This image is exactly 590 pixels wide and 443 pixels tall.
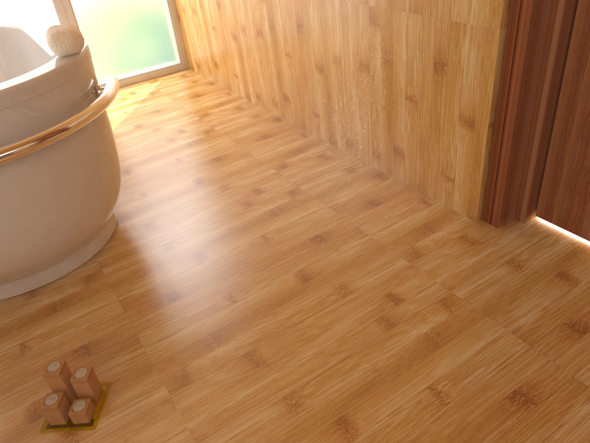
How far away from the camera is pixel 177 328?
1.51 m

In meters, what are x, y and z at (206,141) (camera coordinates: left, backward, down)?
(0.45, -2.60, -0.41)

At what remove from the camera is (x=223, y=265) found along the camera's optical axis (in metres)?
1.74

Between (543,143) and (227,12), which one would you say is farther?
(227,12)

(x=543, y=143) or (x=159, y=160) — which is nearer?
(x=543, y=143)

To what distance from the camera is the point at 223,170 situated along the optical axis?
2.32 metres

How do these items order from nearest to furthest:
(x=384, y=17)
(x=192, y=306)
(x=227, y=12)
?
(x=192, y=306) < (x=384, y=17) < (x=227, y=12)

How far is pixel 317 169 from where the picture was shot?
88.2 inches

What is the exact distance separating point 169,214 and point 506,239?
1262mm

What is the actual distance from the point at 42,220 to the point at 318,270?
2.81 feet

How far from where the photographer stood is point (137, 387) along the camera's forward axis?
1347 millimetres

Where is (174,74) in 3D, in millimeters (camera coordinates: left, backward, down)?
(850, -3596, -1036)

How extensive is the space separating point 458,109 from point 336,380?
37.8 inches

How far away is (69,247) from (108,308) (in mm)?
247

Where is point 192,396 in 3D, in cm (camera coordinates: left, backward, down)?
(26, -131, 45)

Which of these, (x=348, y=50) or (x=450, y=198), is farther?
(x=348, y=50)

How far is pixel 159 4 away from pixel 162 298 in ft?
8.24

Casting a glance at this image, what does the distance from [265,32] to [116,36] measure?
1.34 m

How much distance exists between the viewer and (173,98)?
3.18 m

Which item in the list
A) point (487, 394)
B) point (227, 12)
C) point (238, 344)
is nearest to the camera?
point (487, 394)

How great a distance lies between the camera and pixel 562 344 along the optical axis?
1.33m

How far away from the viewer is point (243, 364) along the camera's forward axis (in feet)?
4.52

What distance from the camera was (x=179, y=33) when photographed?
353 cm
